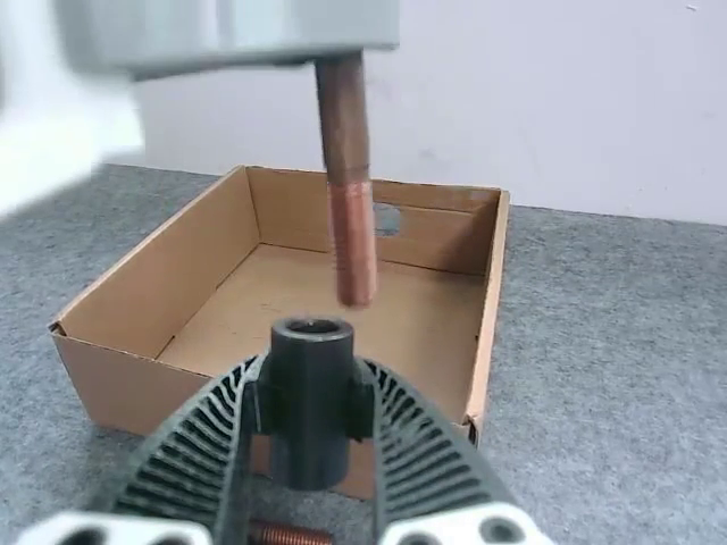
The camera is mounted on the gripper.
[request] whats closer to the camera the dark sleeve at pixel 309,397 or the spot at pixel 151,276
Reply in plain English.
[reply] It's the dark sleeve at pixel 309,397.
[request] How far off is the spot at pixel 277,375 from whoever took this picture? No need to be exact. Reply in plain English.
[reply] Approximately 4 inches.
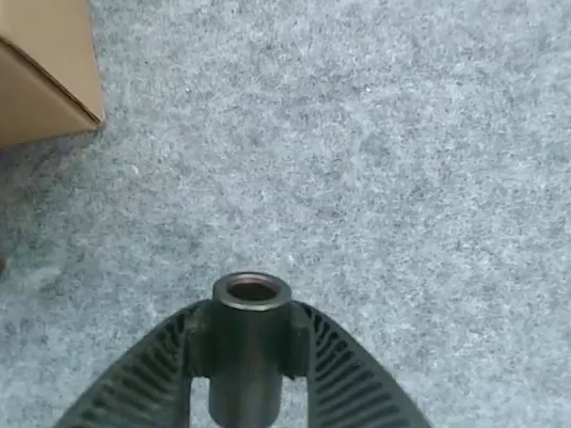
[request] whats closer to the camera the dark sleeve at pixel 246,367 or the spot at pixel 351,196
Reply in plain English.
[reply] It's the dark sleeve at pixel 246,367.
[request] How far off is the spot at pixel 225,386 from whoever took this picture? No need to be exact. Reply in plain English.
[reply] Approximately 5 inches.
